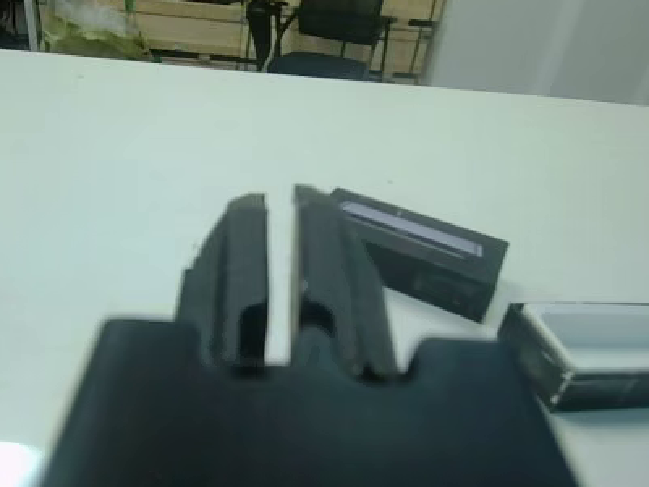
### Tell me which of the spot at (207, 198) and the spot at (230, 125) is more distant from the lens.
spot at (230, 125)

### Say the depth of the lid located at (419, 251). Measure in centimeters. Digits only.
26.7

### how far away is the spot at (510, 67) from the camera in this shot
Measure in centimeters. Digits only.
279.9

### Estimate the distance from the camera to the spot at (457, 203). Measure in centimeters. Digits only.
39.7

